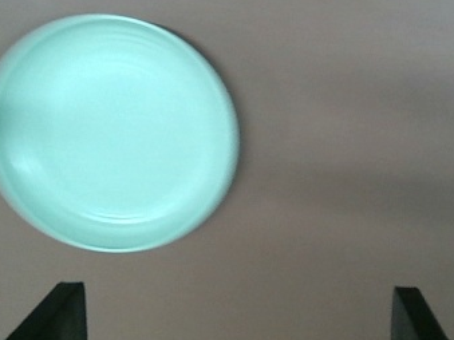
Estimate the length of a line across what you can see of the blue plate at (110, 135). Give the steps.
Physical size ≈ 19.9 cm
Opposite edges: (109, 15), (109, 250)
Size in pixels = 250 - 15 = 235 px
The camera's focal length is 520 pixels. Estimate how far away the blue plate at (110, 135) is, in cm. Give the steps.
Distance = focal length * physical size / size in pixels = 520 * 19.9 / 235 = 44.0 cm
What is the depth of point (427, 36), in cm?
44.0
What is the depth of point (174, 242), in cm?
47.1
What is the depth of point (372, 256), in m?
0.485
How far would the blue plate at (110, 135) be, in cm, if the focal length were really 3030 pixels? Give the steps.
Distance = focal length * physical size / size in pixels = 3030 * 19.9 / 235 = 256.6 cm
